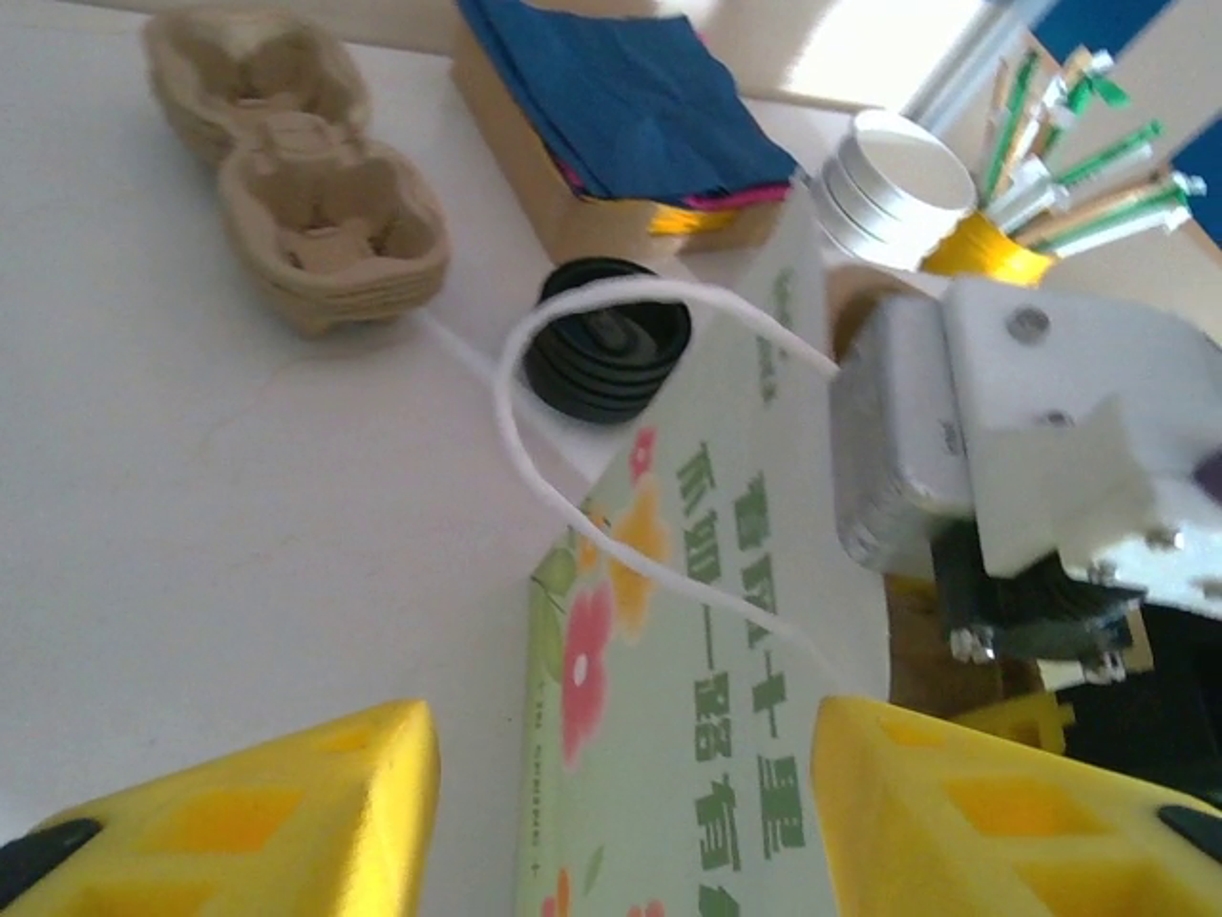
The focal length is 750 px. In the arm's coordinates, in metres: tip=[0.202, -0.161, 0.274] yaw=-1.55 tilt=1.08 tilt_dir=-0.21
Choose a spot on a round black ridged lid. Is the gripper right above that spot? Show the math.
Round black ridged lid: pixel (611, 344)
Spot straight below the gripper: (375, 889)
Offset right in the image ~ 0.082 m
Offset up in the image ~ 0.269 m
Image right, in the arm's axes = (cos(yaw), sin(yaw)) = (cos(-1.55), sin(-1.55)) = (0.021, -1.000)
Image up, in the arm's axes = (-sin(yaw), cos(yaw)) = (1.000, 0.021)
Move = offset right * image right + offset up * image up = 0.082 * (0.021, -1.000) + 0.269 * (1.000, 0.021) = (0.271, -0.076) m
Target = tip + move = (0.202, -0.161) + (0.271, -0.076) = (0.473, -0.237) m
Length of the move = sqrt(0.271**2 + (-0.076)**2) = 0.281 m
Lined up (within 0.02 m)? 0.281 >= 0.02, so no
